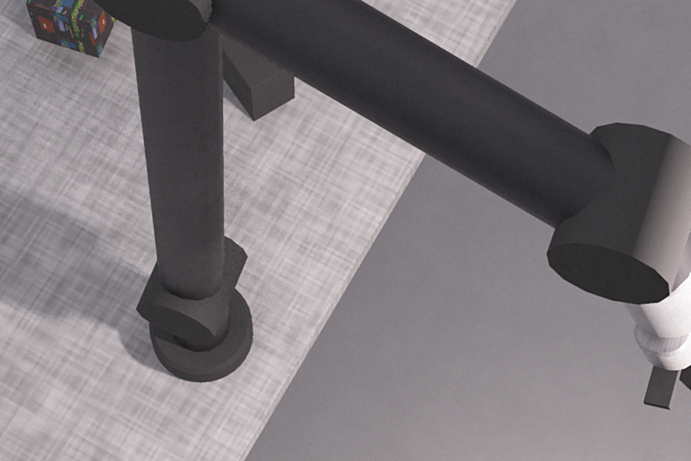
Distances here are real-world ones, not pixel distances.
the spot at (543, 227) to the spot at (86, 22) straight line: 0.96 m
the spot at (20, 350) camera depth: 1.69 m
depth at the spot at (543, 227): 2.50 m
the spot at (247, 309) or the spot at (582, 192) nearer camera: The spot at (582, 192)
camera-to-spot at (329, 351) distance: 2.43 m
